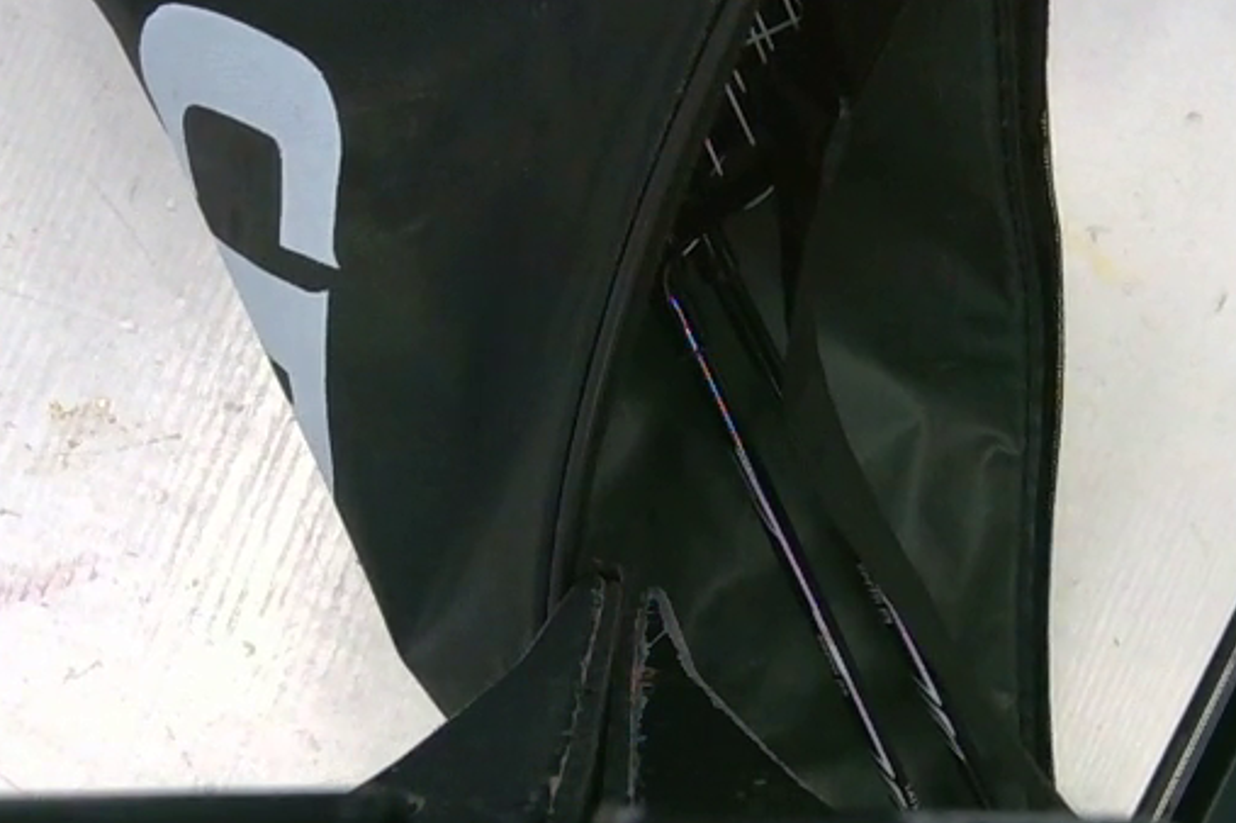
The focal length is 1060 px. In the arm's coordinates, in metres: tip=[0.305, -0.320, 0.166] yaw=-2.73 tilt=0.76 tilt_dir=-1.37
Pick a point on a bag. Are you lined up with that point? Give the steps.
Bag: pixel (609, 130)
Where the gripper would land if it went straight down: (542, 466)
Offset right in the image ≈ 0.001 m
Offset up in the image ≈ 0.067 m
Image right, in the arm's axes = (cos(yaw), sin(yaw)) = (cos(-2.73), sin(-2.73)) = (-0.916, -0.400)
Image up, in the arm's axes = (-sin(yaw), cos(yaw)) = (0.400, -0.916)
Move = offset right × image right + offset up × image up = 0.001 × (-0.916, -0.400) + 0.067 × (0.400, -0.916) = (0.026, -0.062) m
Target = tip + move = (0.305, -0.320) + (0.026, -0.062) = (0.331, -0.382) m
Distance to move = √(0.026² + (-0.062)²) = 0.067 m
Lined up (within 0.02 m)? 0.067 ≥ 0.02, so no
